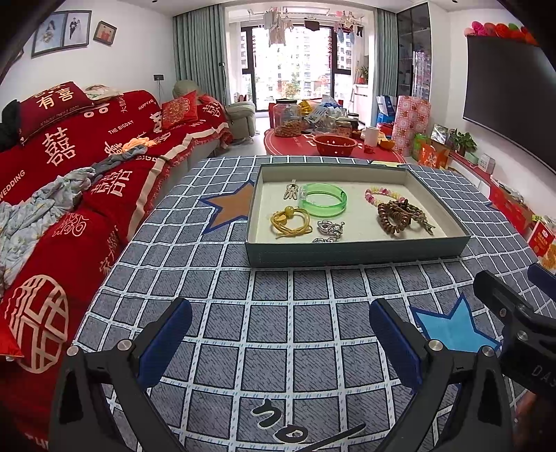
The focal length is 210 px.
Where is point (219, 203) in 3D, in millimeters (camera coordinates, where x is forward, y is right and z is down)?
(329, -97, -55)

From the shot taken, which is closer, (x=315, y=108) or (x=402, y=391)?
(x=402, y=391)

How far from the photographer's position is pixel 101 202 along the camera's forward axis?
0.62 m

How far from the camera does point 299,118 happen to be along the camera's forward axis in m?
1.17

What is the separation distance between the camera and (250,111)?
212.1cm

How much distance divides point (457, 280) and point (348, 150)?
0.66 m

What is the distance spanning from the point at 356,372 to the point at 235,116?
2.48 m

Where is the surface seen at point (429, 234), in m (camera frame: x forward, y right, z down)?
(0.254, 0.213, -0.006)

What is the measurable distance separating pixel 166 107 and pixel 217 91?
128.6cm

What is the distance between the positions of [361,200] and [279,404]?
0.963 ft

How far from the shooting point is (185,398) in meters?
0.12

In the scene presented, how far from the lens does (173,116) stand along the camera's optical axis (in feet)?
5.35

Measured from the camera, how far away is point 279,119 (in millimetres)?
1247

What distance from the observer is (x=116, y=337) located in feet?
0.50

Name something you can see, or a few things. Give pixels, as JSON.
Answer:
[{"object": "red cover", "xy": [87, 146]}]

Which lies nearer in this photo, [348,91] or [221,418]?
[221,418]

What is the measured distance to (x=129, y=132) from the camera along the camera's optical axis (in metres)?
1.24

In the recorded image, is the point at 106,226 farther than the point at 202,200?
Yes
